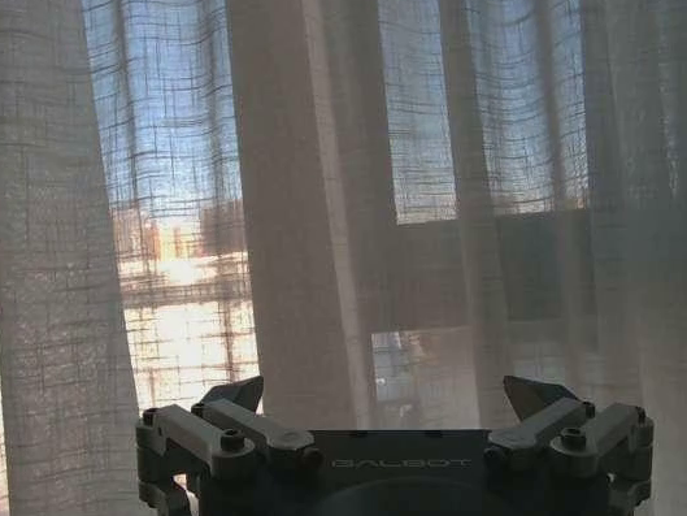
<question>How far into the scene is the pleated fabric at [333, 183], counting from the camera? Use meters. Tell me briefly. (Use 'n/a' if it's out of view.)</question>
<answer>Around 6.57 m.</answer>
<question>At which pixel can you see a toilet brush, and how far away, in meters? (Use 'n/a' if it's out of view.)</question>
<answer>n/a</answer>
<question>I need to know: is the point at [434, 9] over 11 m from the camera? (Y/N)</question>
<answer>N.</answer>
